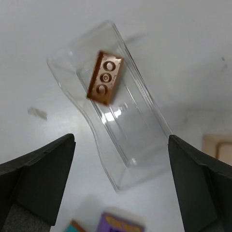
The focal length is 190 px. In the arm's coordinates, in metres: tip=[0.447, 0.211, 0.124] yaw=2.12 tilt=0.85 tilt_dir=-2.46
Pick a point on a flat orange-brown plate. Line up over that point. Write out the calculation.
Flat orange-brown plate: pixel (105, 78)
Spot straight below the gripper: (136, 126)
Gap right in the picture ≈ -0.037 m
Gap up in the picture ≈ 0.062 m
Picture right, in the arm's axes = (cos(yaw), sin(yaw)) = (cos(2.12), sin(2.12)) = (-0.522, 0.853)
Picture up, in the arm's axes = (-sin(yaw), cos(yaw)) = (-0.853, -0.522)
Move = gap right · picture right + gap up · picture up = -0.037 · (-0.522, 0.853) + 0.062 · (-0.853, -0.522) = (-0.034, -0.064) m
Target = tip + move = (0.447, 0.211) + (-0.034, -0.064) = (0.413, 0.147) m
Length of the move = √((-0.034)² + (-0.064)²) = 0.072 m
Lined up to begin with (within 0.02 m)? 0.072 ≥ 0.02, so no
